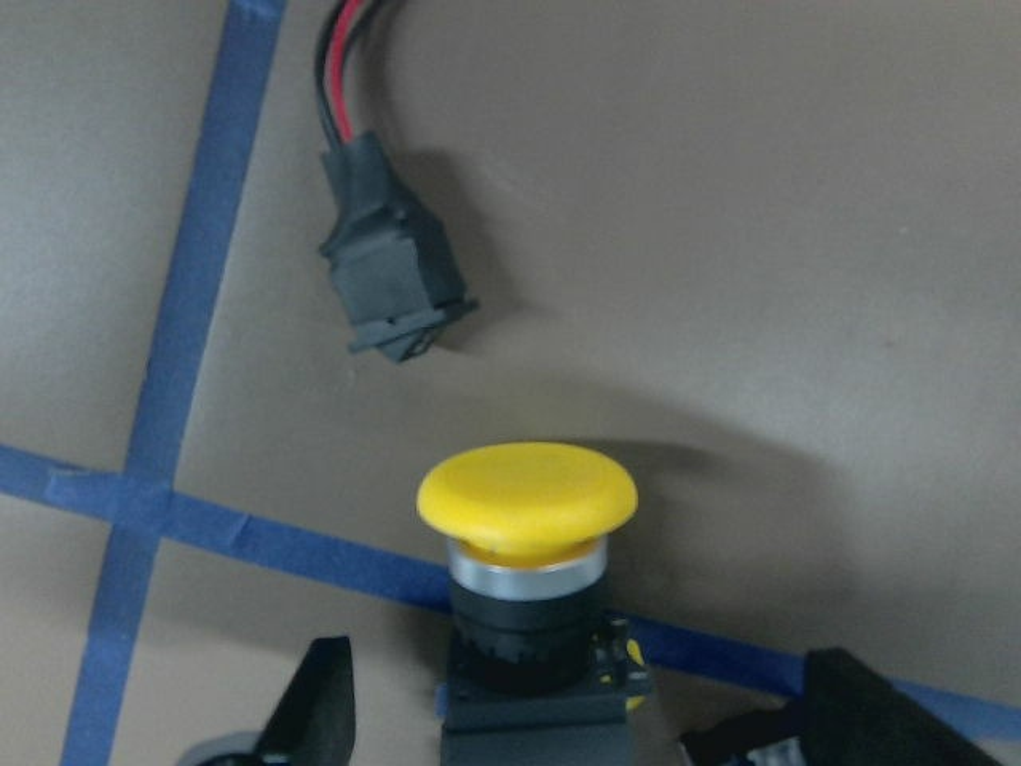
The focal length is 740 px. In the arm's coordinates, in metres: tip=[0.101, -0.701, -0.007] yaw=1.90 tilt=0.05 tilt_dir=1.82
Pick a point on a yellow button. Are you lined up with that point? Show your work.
Yellow button: at (530, 501)
Where the gripper would land: (572, 651)
Error right in the picture ≈ -0.010 m
Error up in the picture ≈ 0.042 m
Picture right, in the arm's axes = (cos(yaw), sin(yaw)) = (cos(1.90), sin(1.90)) = (-0.323, 0.946)
Picture up, in the arm's axes = (-sin(yaw), cos(yaw)) = (-0.946, -0.323)
Move = error right * picture right + error up * picture up = -0.010 * (-0.323, 0.946) + 0.042 * (-0.946, -0.323) = (-0.037, -0.023) m
Goal = tip + move = (0.101, -0.701) + (-0.037, -0.023) = (0.064, -0.724) m
Length of the move = sqrt((-0.037)^2 + (-0.023)^2) = 0.044 m
Lined up (within 0.02 m)? 0.044 >= 0.02, so no
